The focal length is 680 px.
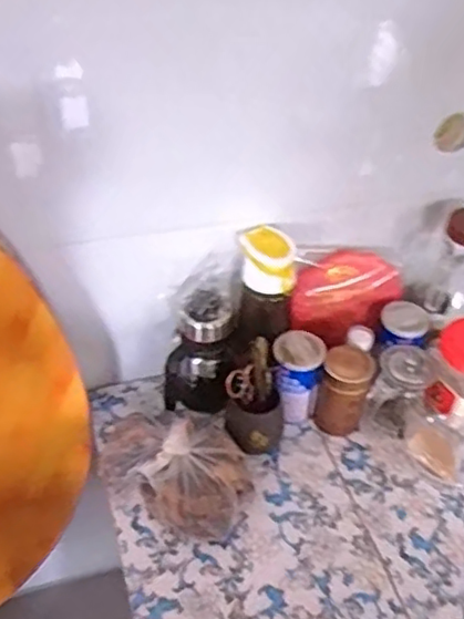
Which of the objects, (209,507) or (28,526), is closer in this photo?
(209,507)

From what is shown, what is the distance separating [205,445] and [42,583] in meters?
0.660

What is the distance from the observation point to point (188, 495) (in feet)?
2.611

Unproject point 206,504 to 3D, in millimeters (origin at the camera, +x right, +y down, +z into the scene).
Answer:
(-30, 230, 788)

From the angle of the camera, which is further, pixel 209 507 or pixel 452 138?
pixel 452 138

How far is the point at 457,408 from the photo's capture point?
897mm

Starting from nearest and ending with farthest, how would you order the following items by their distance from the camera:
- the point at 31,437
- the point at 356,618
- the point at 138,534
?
the point at 356,618 → the point at 138,534 → the point at 31,437

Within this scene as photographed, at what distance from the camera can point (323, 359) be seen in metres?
0.879

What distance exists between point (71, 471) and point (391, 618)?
18.89 inches

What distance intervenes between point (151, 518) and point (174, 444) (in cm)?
9.7

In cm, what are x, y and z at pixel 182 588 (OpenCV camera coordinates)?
(-5.8, 32.3, 77.0)

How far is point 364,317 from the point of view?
98.1cm

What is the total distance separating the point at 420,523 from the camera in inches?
32.65

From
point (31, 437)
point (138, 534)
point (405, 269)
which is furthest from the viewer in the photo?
point (405, 269)

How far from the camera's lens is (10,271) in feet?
2.508

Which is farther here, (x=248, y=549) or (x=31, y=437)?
(x=31, y=437)

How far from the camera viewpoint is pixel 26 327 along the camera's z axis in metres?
0.805

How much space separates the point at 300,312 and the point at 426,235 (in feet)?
0.728

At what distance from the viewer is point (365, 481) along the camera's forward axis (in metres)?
0.877

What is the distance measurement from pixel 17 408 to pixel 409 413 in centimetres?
51.3

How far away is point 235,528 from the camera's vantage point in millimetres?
821

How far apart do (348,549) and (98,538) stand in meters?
0.666

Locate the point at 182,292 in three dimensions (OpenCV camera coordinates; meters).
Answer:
(-0.063, -0.020, 0.884)
